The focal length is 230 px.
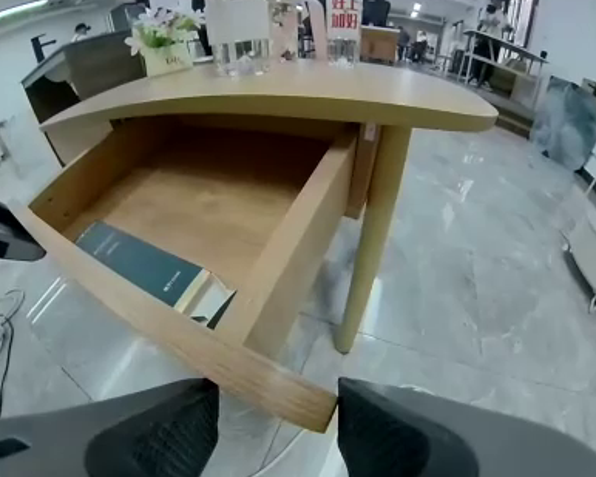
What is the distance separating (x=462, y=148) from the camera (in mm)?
1372

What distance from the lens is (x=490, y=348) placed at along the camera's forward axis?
45.3cm

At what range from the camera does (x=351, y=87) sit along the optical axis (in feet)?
0.632

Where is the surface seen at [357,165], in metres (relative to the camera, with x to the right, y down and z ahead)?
(0.058, -0.071, 0.225)

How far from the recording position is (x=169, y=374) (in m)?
0.401

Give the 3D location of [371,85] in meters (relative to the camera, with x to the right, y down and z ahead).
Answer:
(0.073, -0.151, 0.210)

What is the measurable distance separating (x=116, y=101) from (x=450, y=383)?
0.796 meters

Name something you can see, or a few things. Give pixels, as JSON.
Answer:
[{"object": "table top stand glass jars", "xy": [237, 10]}]

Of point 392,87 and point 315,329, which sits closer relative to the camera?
point 392,87

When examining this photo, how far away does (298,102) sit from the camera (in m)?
0.157

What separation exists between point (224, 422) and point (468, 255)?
82.3cm

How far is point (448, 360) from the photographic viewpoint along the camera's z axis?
43.9 centimetres

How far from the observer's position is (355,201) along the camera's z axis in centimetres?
25.1

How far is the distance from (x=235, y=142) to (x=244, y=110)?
17.8 centimetres

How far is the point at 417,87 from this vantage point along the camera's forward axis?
0.244m

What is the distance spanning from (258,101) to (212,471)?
540 mm

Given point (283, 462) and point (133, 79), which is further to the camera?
point (133, 79)

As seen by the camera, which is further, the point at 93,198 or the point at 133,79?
the point at 133,79
